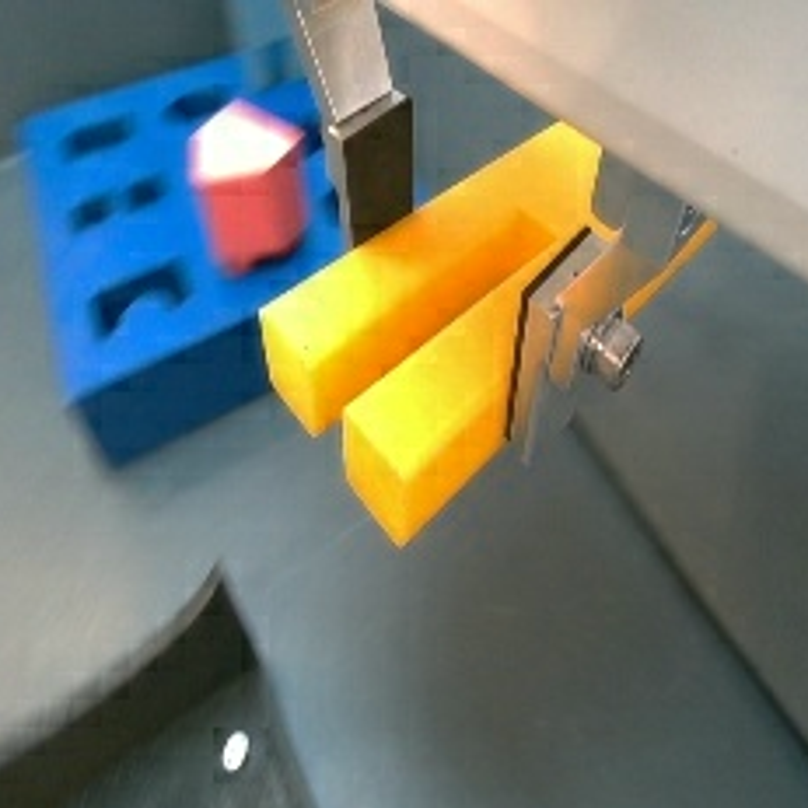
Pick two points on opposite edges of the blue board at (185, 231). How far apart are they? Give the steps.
Actual span ≈ 23.0 cm
Endpoints: (154, 80), (223, 412)
Apparent span = sqrt((223 - 154)^2 + (412 - 80)^2) = 339 px
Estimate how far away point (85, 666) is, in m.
0.268
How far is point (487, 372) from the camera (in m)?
0.129
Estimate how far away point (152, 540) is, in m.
0.300
